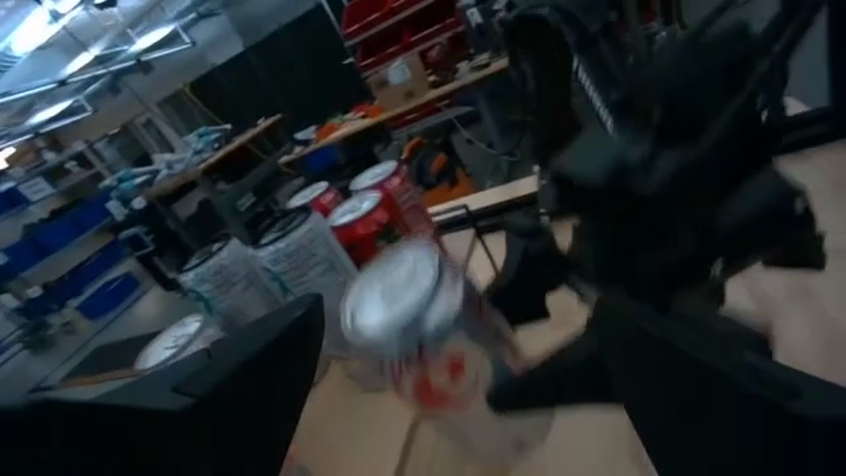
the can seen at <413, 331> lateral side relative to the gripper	Left
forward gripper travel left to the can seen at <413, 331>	6.0 centimetres
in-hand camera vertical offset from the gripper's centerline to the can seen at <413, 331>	Down by 4.1 centimetres
